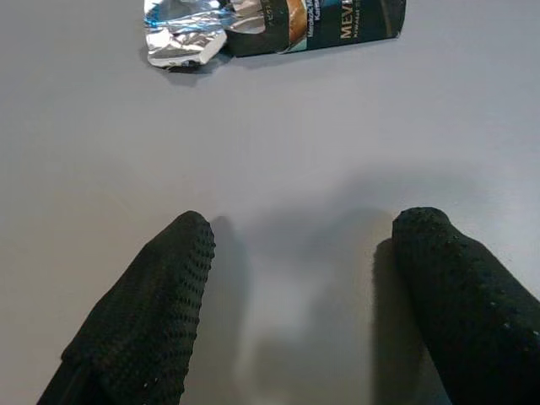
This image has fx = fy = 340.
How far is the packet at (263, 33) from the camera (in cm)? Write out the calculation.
Physical span ≈ 12.2 cm
Edges: (146, 33), (398, 33)
Span in pixels = 398 - 146 = 252 px
Distance = focal length × physical span / span in pixels = 340 × 12.2 / 252 = 16.5 cm
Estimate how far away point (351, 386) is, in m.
0.087
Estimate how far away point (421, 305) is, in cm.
7.8
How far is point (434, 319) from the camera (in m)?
0.073
